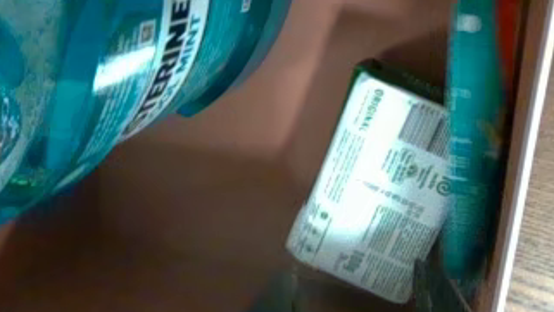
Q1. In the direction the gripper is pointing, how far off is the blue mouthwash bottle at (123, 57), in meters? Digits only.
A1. 0.044

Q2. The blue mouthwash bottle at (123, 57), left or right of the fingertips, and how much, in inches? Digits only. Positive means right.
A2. -1.9

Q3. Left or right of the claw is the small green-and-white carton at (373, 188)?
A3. right

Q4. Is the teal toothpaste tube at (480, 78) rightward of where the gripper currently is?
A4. yes

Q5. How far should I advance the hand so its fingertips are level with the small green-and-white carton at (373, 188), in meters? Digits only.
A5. 0.109

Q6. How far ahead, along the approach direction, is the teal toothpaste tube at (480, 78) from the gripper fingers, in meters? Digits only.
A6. 0.094

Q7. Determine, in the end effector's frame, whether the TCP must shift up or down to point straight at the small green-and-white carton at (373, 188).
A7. down

